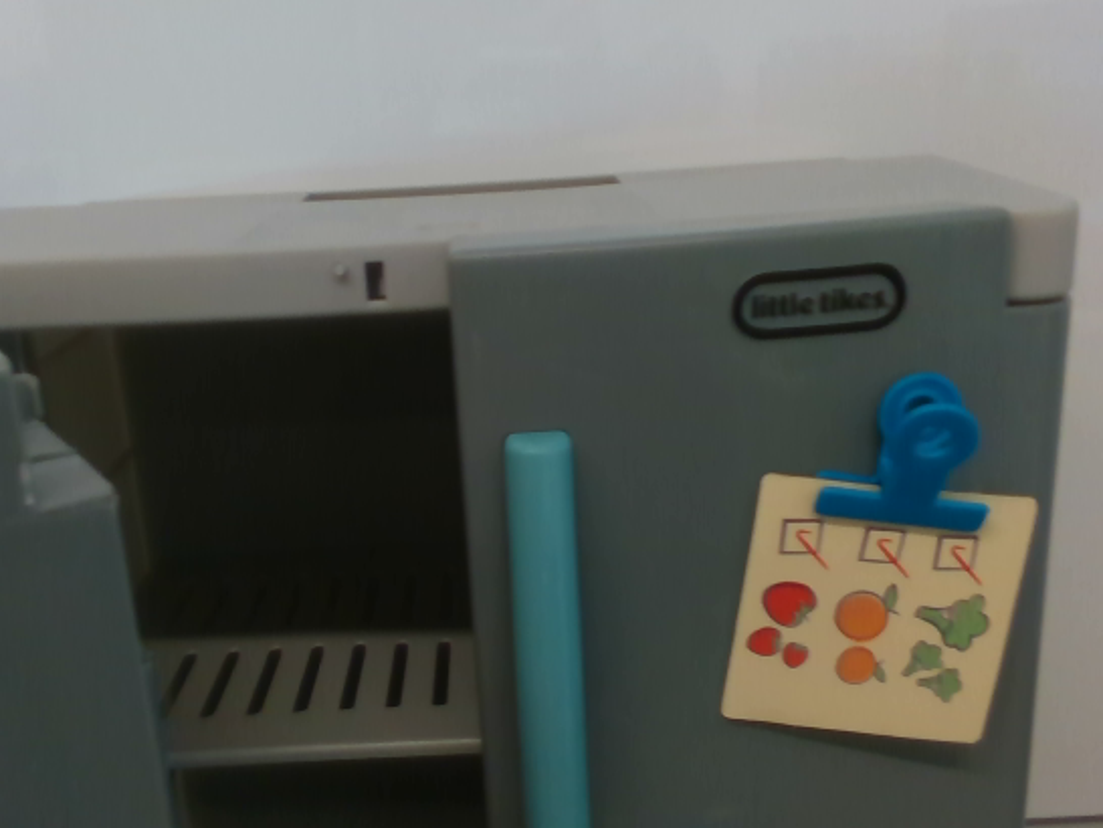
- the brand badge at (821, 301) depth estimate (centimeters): 31.6
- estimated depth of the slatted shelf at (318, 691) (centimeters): 46.3
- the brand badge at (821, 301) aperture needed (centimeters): 1.6
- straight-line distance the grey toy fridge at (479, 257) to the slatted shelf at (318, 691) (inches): 8.2
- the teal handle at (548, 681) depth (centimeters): 32.8
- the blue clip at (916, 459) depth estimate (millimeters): 318
